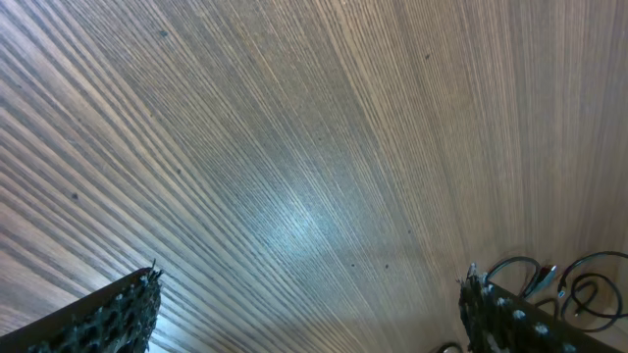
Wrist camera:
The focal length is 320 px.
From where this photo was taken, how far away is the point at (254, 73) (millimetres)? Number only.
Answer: 202
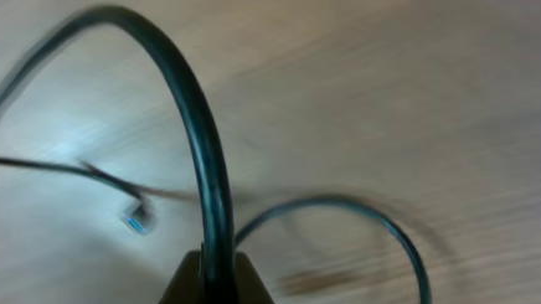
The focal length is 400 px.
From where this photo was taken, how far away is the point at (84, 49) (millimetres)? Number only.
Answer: 290
